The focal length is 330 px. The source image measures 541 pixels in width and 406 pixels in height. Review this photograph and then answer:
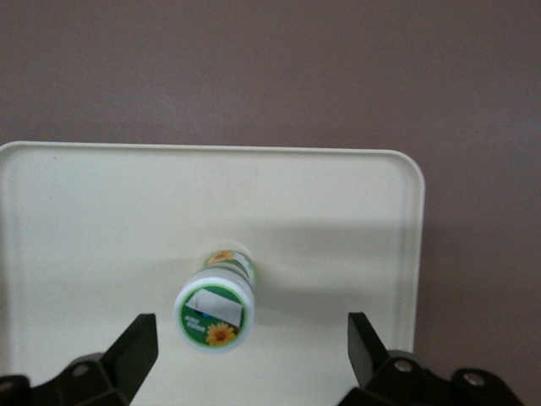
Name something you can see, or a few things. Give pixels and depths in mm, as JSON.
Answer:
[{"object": "cream tray", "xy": [102, 221], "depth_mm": 294}, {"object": "green gum", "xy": [215, 309], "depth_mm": 218}]

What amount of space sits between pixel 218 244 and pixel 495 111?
28.1cm

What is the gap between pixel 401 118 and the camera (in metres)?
0.293

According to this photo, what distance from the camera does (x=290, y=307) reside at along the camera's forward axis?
30.6cm

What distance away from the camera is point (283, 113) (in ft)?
0.952

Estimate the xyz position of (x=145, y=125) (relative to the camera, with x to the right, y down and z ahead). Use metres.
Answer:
(-0.114, -0.069, 0.288)

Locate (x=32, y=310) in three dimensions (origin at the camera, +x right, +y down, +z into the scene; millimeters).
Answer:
(-225, 100, 301)

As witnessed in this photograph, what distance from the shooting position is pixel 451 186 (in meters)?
0.300

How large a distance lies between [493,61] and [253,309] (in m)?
0.298

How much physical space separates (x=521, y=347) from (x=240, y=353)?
27.5 centimetres

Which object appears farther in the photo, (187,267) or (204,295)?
(187,267)

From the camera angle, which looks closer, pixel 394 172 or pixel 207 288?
pixel 207 288

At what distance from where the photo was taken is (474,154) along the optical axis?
29.7cm

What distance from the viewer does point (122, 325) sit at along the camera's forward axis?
0.304m

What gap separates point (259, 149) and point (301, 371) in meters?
0.215

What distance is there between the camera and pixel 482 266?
308 mm

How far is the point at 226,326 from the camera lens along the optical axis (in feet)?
0.719
